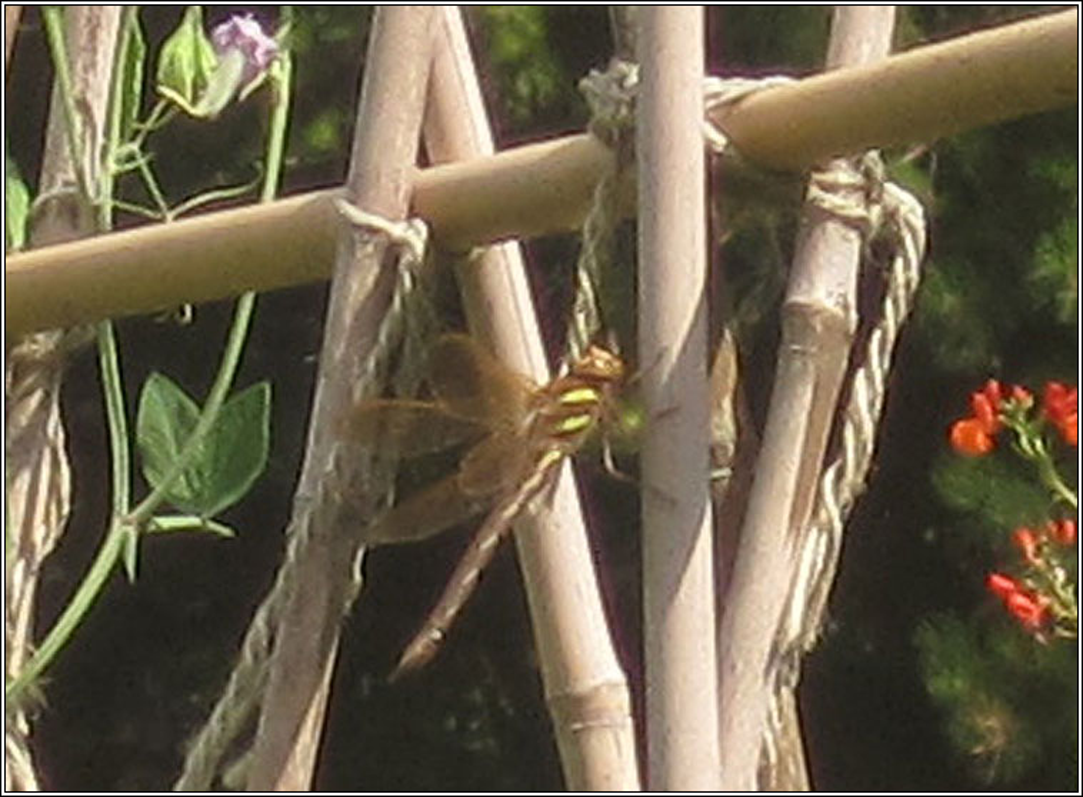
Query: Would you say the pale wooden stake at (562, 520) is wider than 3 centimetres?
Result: No.
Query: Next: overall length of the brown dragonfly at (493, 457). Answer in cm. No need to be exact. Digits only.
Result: 7
